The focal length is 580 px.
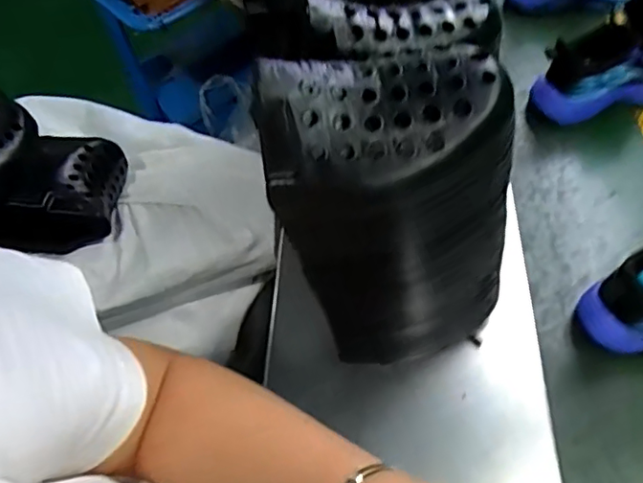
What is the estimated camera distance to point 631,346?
1.619 ft

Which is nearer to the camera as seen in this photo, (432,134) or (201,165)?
(432,134)

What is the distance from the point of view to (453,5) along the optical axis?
15.67 inches

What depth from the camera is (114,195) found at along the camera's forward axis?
64.7cm

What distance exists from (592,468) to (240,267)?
0.37 metres

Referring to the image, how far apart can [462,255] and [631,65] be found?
0.39 metres

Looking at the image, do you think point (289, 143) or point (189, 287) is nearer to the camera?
point (289, 143)

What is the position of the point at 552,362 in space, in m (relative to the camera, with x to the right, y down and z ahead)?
(0.207, 0.109, 0.518)

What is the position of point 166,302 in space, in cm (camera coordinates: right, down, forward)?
(-16.4, 6.4, 60.8)

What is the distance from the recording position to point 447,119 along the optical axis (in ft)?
1.04

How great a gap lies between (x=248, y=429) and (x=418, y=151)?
0.18m

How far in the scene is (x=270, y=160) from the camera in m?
0.32

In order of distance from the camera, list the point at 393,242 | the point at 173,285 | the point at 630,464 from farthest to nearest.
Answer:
the point at 173,285, the point at 630,464, the point at 393,242

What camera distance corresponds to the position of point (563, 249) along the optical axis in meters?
0.58

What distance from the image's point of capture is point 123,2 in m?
1.15

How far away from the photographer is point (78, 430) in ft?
0.86

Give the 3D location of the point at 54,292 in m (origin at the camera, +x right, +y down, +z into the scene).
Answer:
(-0.140, 0.027, 0.303)

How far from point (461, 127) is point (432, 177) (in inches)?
1.23

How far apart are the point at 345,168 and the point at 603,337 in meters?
0.31

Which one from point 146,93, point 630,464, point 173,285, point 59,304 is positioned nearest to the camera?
point 59,304

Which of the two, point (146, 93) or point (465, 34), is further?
point (146, 93)

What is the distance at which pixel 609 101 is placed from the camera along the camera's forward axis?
66.1cm

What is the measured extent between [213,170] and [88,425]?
1.370 feet
